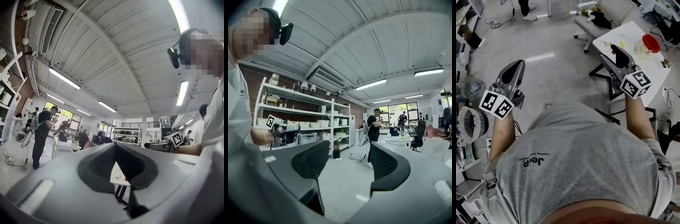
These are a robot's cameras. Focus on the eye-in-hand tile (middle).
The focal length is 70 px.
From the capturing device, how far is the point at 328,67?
196.4 centimetres

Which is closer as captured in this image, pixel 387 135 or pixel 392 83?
pixel 387 135

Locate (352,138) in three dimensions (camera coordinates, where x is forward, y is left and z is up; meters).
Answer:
(3.065, -0.587, -1.275)

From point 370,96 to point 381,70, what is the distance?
8.329 feet

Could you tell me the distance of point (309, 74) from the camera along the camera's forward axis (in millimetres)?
1995

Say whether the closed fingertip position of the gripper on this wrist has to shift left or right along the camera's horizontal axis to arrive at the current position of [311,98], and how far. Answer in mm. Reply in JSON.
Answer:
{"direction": "left", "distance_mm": 859}

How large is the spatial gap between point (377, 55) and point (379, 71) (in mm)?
724

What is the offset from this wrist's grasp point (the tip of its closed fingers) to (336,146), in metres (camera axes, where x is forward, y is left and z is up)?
(2.100, 0.157, -1.181)

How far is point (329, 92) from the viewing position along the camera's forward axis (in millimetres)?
2257

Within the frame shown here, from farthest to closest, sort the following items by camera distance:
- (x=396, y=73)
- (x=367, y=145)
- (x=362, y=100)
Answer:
1. (x=362, y=100)
2. (x=367, y=145)
3. (x=396, y=73)

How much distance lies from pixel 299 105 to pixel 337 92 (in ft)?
5.839

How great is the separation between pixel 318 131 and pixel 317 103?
3.520 feet

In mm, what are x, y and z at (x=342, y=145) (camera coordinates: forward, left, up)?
(2722, -100, -1461)

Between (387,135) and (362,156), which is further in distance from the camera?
(362,156)

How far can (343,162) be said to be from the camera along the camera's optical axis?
67.82 inches

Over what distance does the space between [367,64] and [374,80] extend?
35.22 inches

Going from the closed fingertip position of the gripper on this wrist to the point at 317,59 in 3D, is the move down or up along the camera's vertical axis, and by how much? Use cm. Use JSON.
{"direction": "up", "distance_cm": 138.1}

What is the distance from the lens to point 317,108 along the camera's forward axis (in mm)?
1969

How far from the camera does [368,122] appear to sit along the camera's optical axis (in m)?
1.706

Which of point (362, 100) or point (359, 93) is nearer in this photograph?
point (359, 93)

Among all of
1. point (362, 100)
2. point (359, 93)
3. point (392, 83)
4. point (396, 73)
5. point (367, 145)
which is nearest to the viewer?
point (396, 73)

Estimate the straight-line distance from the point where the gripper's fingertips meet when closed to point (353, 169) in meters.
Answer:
1.917

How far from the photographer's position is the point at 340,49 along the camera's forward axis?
125.7 centimetres

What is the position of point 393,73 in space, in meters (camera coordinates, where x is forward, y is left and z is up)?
(1.751, -1.949, 1.425)

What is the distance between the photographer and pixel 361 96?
14.125 feet

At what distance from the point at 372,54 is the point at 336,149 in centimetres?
312.7

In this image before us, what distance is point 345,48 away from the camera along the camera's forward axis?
1.235 m
